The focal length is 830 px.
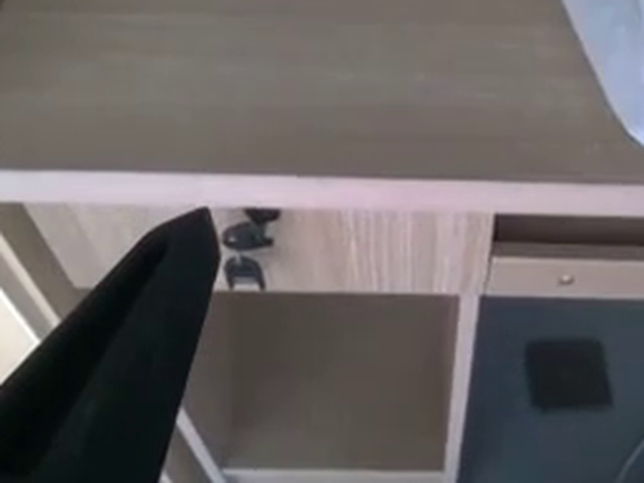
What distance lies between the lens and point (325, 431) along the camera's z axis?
1.014 meters

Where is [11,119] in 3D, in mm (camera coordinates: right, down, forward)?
(-181, -71, 526)

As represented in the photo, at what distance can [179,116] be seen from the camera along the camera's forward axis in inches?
20.40

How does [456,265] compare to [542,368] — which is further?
[542,368]

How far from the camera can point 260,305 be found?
1125 millimetres

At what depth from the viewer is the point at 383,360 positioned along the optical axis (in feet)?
3.467

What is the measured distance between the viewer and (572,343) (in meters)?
1.173

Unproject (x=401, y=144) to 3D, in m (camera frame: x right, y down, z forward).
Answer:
(0.048, -0.057, 0.493)

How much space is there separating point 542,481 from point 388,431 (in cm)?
23.7

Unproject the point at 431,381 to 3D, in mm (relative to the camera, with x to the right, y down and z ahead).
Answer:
(139, 179, 1033)

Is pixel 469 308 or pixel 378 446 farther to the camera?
pixel 378 446

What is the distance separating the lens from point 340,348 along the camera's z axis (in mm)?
1072

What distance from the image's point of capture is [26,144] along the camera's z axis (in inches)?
20.19

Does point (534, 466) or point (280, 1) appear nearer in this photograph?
point (280, 1)

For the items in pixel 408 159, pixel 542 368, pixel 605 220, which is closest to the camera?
pixel 408 159

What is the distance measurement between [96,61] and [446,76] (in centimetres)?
22.0

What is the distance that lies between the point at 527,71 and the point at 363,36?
0.361 ft

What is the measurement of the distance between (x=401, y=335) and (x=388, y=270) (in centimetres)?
51.1

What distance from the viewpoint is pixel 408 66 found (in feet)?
1.743

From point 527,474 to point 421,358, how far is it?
0.720 feet

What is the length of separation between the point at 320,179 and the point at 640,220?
225mm

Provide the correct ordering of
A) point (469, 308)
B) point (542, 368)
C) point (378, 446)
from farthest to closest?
point (542, 368), point (378, 446), point (469, 308)

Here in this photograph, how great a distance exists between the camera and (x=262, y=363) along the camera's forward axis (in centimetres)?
107.2
